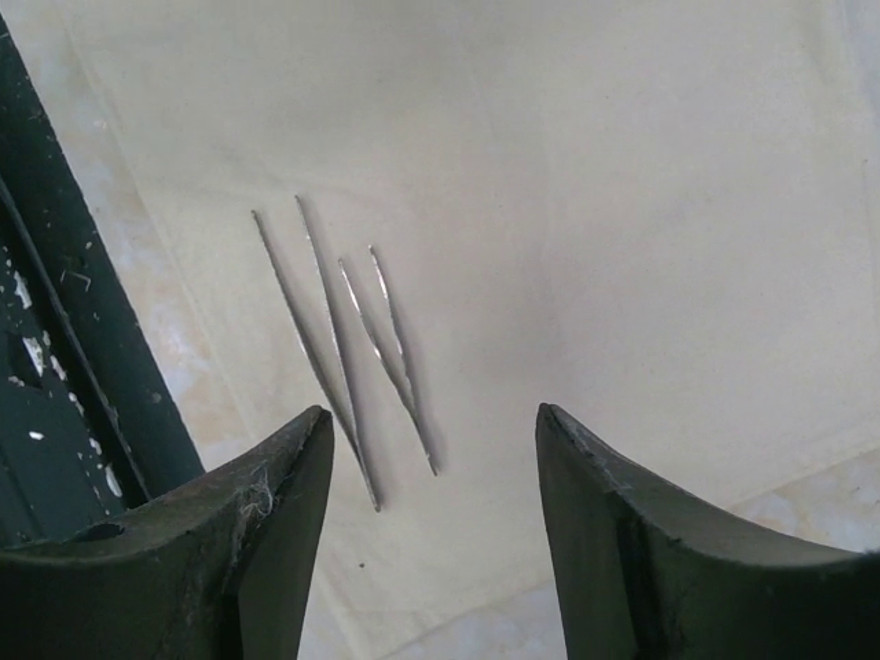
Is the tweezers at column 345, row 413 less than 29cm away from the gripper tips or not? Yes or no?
yes
